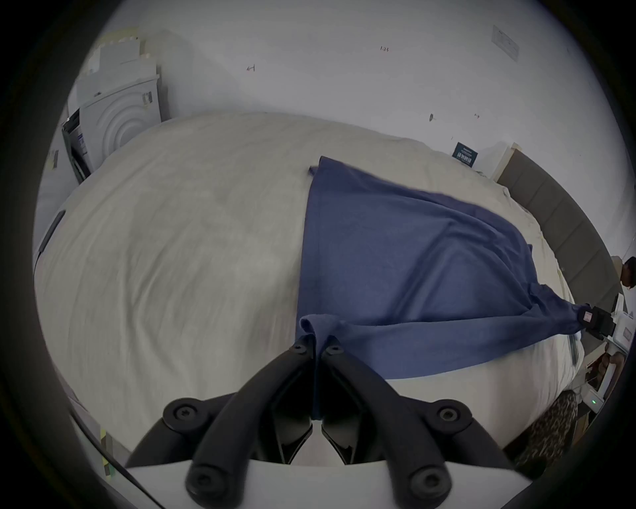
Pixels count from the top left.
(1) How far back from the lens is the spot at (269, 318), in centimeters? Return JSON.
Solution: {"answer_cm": 16.7}
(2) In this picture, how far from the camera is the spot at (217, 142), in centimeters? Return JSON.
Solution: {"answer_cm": 40.2}
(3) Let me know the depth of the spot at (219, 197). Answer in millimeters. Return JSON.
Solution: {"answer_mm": 259}
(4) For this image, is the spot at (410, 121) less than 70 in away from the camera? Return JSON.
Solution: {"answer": true}
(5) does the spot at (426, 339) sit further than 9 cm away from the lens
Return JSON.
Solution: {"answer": true}
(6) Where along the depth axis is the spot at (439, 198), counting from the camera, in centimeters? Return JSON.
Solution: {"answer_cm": 33.8}
